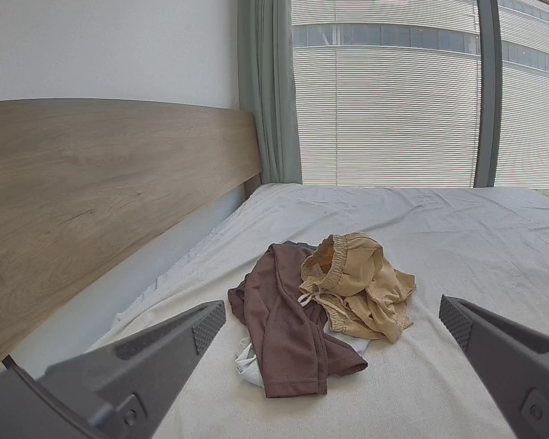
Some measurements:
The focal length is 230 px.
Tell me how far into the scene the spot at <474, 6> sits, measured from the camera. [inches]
31.3 in

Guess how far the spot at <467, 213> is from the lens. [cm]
82.8 cm

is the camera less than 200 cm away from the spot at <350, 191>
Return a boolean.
True

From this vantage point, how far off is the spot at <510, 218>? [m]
0.699 m

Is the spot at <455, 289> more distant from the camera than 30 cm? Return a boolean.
True

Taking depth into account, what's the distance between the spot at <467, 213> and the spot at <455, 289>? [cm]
60.2 cm

